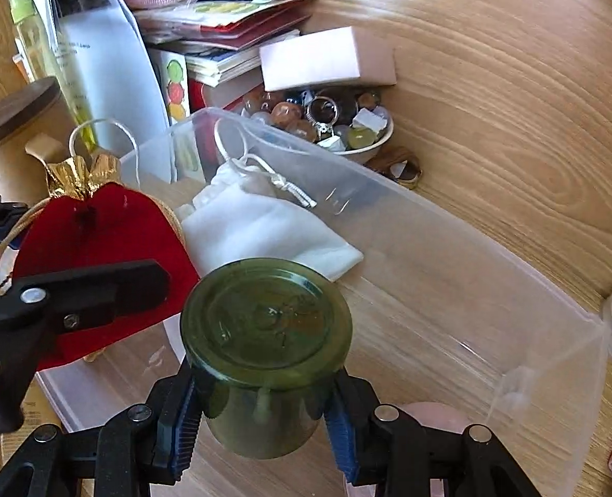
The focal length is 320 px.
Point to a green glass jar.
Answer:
(265, 350)

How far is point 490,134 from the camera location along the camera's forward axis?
20.3 centimetres

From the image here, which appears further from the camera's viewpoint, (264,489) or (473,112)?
(473,112)

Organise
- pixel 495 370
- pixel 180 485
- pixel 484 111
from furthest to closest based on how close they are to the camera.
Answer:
pixel 484 111, pixel 495 370, pixel 180 485

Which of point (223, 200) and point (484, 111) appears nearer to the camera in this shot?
point (223, 200)

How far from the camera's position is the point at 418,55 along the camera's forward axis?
0.639 feet

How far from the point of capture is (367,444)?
0.231 ft

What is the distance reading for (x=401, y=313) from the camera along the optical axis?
7.02 inches

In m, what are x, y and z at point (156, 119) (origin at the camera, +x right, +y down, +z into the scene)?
(-0.108, -0.099, 0.209)

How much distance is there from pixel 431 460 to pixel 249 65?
0.750ft

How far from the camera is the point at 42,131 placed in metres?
0.146

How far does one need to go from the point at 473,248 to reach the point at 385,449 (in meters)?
0.095

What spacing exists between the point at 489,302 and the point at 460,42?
17.0cm

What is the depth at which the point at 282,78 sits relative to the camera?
0.191 metres

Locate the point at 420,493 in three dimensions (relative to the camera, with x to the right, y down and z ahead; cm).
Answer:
(2.7, 5.0, 5.0)

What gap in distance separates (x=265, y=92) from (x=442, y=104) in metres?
0.131

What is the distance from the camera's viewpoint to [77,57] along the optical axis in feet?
0.658

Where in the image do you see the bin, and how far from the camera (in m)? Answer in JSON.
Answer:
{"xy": [447, 292], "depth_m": 0.161}

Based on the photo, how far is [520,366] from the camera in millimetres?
145
